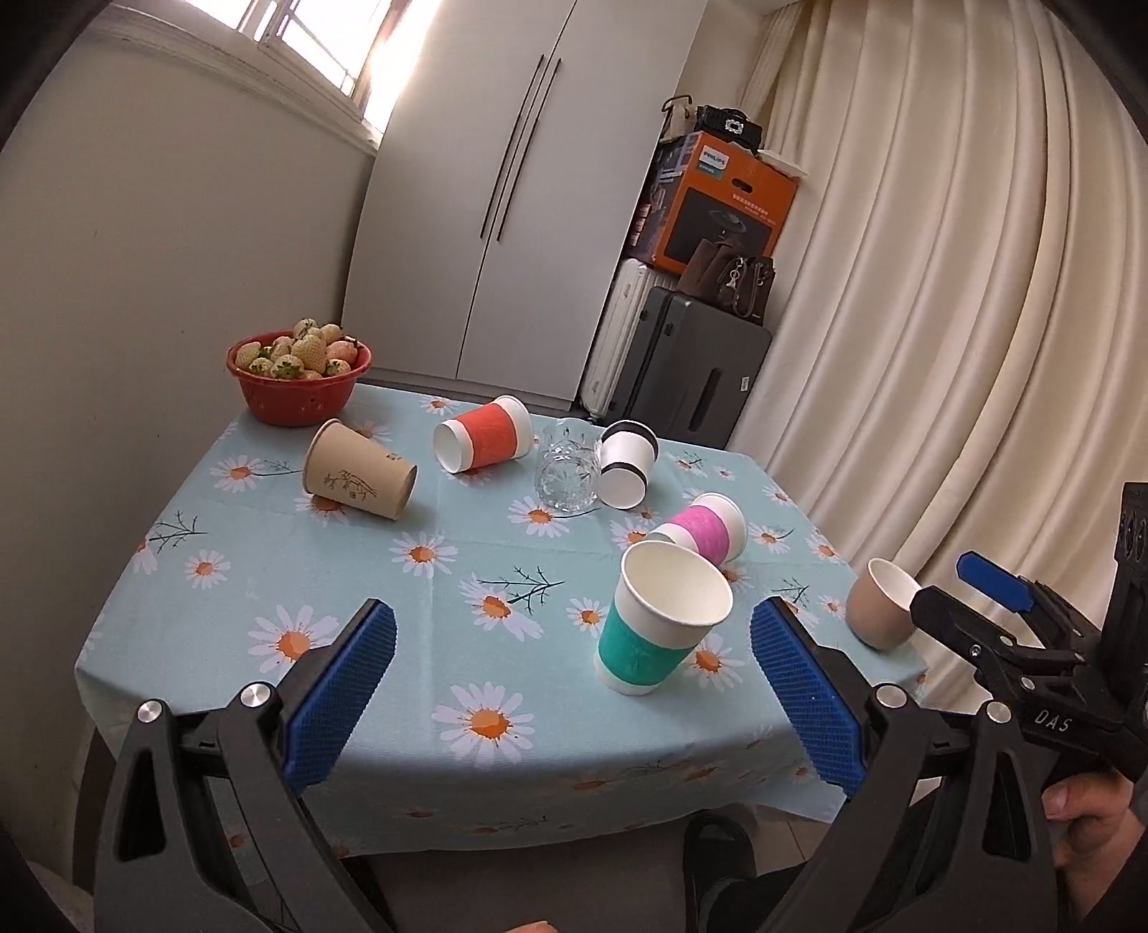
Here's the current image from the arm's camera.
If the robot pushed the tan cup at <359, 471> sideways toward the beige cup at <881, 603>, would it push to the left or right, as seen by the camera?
right

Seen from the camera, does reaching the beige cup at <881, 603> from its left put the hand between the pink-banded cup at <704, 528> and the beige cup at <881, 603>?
yes

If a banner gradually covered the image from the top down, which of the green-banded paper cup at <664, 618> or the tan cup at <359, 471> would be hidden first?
the tan cup

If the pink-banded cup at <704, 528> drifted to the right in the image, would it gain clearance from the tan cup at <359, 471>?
yes

